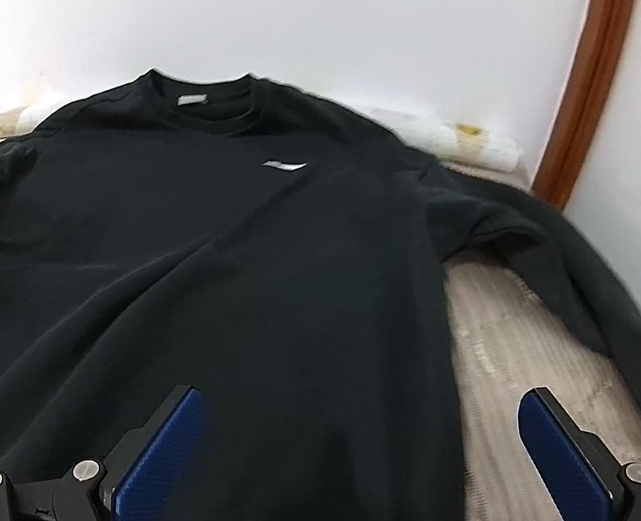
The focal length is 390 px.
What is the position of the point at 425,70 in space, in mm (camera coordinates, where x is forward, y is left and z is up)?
(507, -149, 285)

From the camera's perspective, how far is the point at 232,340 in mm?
225

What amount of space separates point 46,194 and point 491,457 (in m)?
0.44

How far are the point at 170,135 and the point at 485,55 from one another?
46.5 cm

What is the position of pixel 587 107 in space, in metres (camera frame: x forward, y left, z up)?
(0.470, -0.416, 0.252)

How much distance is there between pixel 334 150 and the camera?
46.5cm

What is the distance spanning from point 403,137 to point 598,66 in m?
0.35

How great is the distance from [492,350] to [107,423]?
0.872ft

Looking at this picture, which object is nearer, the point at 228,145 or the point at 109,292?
the point at 109,292

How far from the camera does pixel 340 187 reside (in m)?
0.39

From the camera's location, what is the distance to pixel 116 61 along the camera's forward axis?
1.622 ft

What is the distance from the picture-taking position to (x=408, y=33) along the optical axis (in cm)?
47.6

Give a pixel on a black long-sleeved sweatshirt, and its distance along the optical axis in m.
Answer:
[204, 254], 0.283 m

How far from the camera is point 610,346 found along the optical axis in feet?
0.80

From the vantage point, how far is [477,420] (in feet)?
0.73

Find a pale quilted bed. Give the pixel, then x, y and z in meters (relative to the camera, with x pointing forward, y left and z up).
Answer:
[529,355], at (0.264, -0.164, -0.074)

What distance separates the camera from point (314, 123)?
0.48m

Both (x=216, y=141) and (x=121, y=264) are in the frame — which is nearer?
(x=121, y=264)

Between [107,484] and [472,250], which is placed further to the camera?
[472,250]
